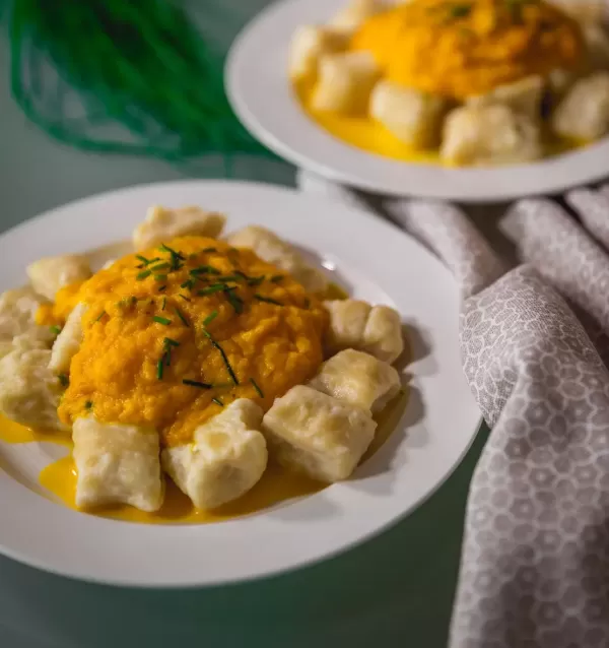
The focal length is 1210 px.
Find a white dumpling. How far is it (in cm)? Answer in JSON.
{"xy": [318, 434], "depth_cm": 52.4}
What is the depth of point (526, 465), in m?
0.507
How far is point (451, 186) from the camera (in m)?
0.693
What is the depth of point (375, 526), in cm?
50.5
